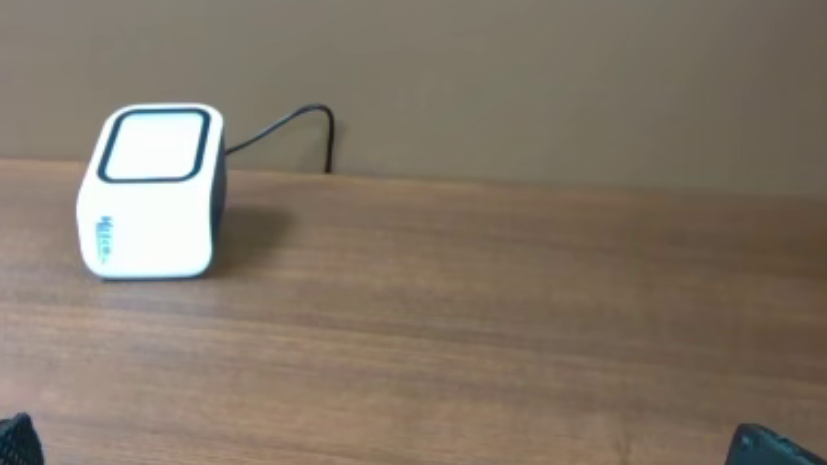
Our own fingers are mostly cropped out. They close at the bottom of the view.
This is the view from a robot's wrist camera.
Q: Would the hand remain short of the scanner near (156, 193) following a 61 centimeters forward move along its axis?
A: nope
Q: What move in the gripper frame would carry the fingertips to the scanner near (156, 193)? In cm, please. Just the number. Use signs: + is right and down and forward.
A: (-15.2, 12.1, 35.5)
